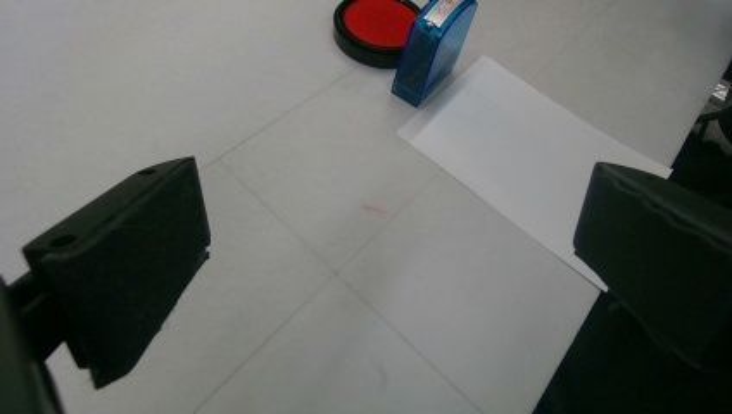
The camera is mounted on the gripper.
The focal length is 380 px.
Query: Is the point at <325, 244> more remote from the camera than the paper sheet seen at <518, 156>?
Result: No.
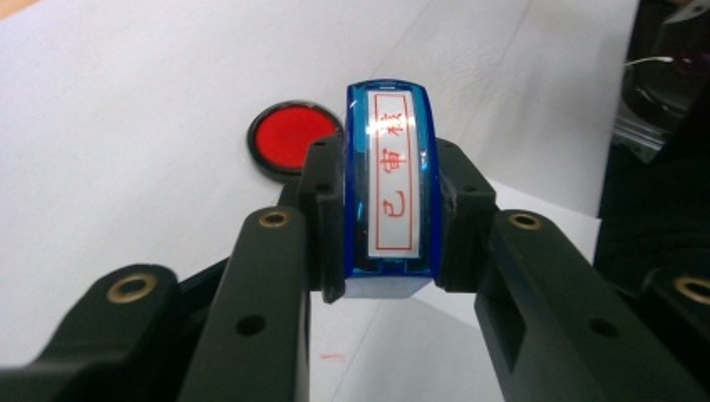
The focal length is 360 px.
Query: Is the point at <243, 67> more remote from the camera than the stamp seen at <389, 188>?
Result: Yes.
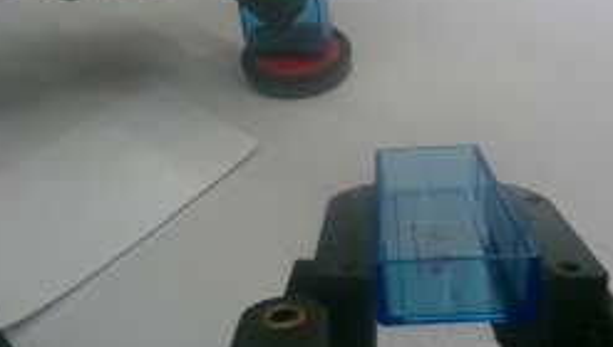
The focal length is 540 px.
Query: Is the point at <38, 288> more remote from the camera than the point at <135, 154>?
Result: No.
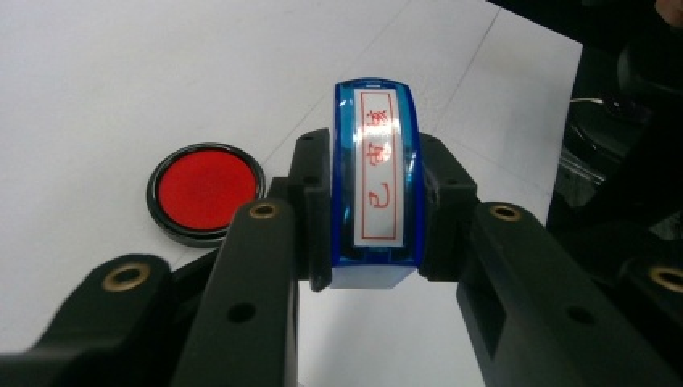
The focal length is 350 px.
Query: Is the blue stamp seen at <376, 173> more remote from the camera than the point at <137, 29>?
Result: No.
